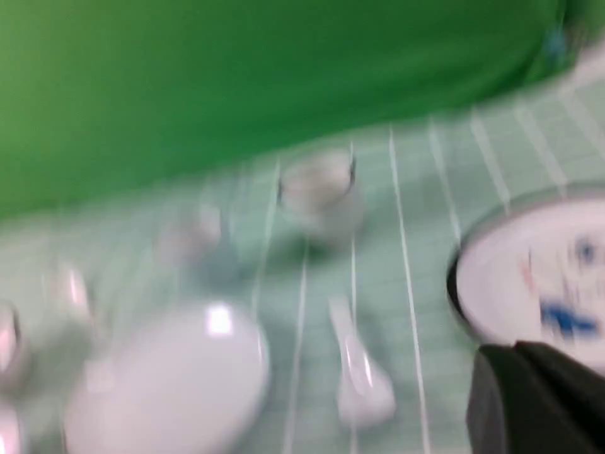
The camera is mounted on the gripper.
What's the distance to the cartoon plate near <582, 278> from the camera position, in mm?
The range from the camera to the cartoon plate near <582, 278> is 407 mm.
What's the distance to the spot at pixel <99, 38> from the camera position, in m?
The z-distance from the camera to the spot at pixel <99, 38> is 0.670 m.
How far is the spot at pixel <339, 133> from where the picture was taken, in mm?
The camera is separated from the spot at pixel <339, 133> by 705 mm.
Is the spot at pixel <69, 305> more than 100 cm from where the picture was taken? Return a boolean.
False
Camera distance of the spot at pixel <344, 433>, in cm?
The spot at pixel <344, 433> appears at a camera distance of 38.5 cm.
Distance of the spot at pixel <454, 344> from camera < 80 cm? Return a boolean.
True
